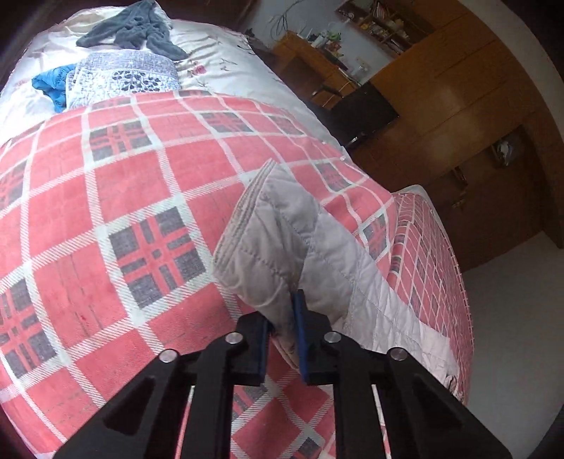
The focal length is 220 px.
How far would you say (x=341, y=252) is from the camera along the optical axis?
0.175 m

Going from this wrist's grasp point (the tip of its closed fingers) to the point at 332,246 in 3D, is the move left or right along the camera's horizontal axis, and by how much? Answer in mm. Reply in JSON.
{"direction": "right", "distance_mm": 41}

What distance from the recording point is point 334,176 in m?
0.232

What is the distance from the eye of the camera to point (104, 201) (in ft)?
0.292

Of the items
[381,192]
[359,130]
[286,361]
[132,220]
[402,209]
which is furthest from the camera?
[359,130]

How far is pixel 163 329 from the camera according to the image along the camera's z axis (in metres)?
0.090

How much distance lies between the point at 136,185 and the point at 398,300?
0.960ft

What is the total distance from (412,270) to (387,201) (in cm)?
17.3

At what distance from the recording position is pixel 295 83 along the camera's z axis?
6.534 feet

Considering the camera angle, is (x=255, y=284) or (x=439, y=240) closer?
(x=255, y=284)

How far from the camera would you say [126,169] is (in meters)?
0.104

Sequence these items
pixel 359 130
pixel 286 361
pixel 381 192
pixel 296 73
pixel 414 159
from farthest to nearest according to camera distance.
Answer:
pixel 296 73 → pixel 414 159 → pixel 359 130 → pixel 381 192 → pixel 286 361

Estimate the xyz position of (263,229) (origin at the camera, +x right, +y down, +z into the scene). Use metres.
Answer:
(-0.011, -0.007, 0.129)

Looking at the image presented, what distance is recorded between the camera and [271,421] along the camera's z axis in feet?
0.345

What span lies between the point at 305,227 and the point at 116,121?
0.178 meters

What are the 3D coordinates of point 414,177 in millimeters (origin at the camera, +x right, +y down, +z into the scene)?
(1239, -592, 1695)

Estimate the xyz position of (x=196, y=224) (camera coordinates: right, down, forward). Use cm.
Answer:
(-5.0, -1.0, 11.8)

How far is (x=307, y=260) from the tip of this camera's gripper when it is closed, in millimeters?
33

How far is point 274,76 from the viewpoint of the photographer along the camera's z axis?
1204 millimetres

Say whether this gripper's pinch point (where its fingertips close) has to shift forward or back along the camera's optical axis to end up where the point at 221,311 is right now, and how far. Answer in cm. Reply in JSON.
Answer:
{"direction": "back", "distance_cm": 2.0}

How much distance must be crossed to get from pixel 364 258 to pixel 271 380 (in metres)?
0.138

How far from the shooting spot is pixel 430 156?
1514 millimetres

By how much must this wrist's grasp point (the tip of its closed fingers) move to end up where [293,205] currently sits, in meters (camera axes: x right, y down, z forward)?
(0.008, -0.060, 0.024)

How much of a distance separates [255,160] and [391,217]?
191mm

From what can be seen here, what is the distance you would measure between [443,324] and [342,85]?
2.229 meters

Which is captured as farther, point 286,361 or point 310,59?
point 310,59

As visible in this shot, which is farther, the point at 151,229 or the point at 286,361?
the point at 286,361
